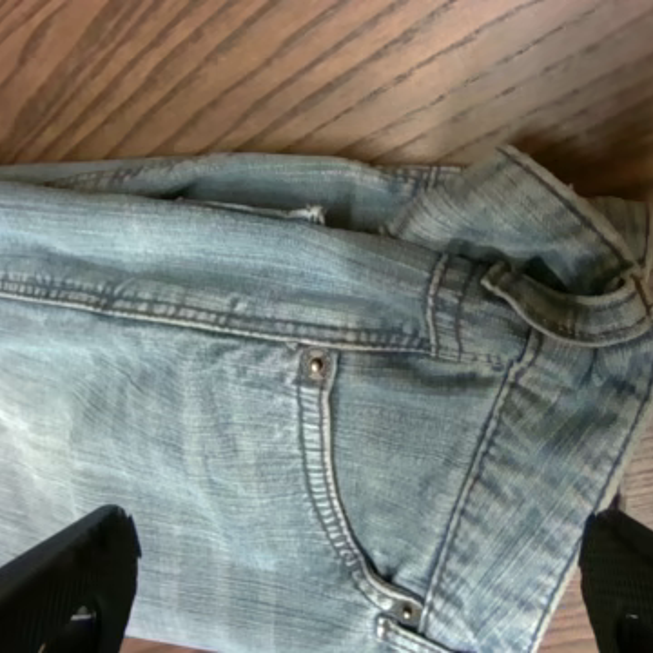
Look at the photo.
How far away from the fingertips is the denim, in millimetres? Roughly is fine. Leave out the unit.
119
